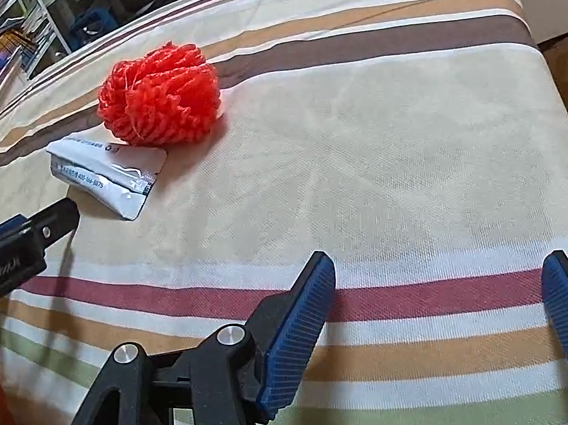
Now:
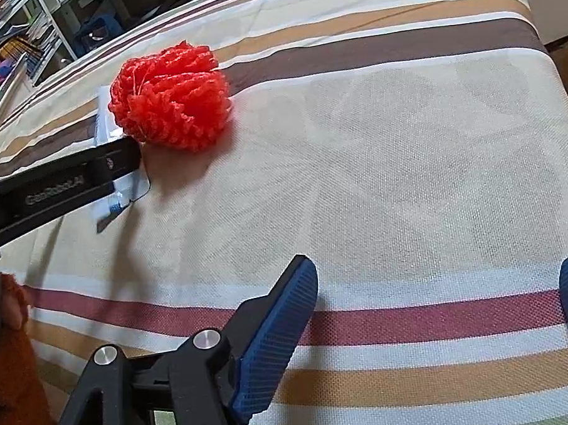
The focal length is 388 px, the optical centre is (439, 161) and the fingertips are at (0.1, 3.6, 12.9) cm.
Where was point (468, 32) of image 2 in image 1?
[462, 28]
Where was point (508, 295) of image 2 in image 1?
[497, 273]
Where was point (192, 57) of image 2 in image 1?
[181, 55]
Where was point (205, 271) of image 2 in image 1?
[206, 253]
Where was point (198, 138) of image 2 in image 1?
[194, 128]
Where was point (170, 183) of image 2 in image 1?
[170, 170]
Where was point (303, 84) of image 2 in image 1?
[303, 76]
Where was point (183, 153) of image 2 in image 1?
[181, 143]
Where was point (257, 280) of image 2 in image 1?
[258, 260]
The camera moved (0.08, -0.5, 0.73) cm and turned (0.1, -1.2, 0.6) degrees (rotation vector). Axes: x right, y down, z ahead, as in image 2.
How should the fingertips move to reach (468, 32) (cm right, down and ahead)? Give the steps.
Same point in image 1: (462, 28)
Lens distortion: small
Without the rotation = (462, 28) rotated by (-0.1, 1.2, -0.6) degrees = (469, 28)
Disparity in y = 28 − 32 = -4 px, too small to triangulate
Estimated depth ≈ 20.1 cm
Right of the camera ≈ 1.6 cm
Down from the camera ≈ -7.0 cm
Offset = (right, down, depth) − fingertips = (1.6, -7.0, 20.1) − (0.1, 3.6, 12.9) = (1.5, -10.6, 7.2) cm
Would closing now pinch that exact spot? no
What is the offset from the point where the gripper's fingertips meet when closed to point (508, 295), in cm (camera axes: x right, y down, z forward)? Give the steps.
Same point in image 1: (497, 273)
Lens distortion: too large to triangulate
Estimated depth ≈ 11.4 cm
Right of the camera ≈ 2.1 cm
Down from the camera ≈ 4.2 cm
Offset = (right, down, depth) − fingertips = (2.1, 4.2, 11.4) − (0.1, 3.6, 12.9) = (2.0, 0.6, -1.5) cm
Would closing now pinch that exact spot? maybe
